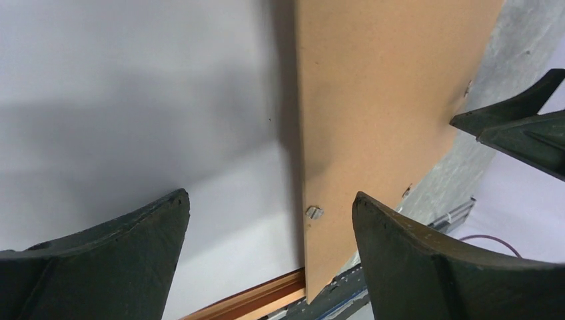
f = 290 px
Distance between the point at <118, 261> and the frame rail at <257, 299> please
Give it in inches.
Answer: 7.0
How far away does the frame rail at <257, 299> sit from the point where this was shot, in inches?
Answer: 9.4
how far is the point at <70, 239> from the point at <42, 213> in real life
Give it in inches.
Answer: 1.9
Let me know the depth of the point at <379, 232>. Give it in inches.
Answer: 4.2
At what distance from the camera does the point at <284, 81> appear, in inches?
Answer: 6.5
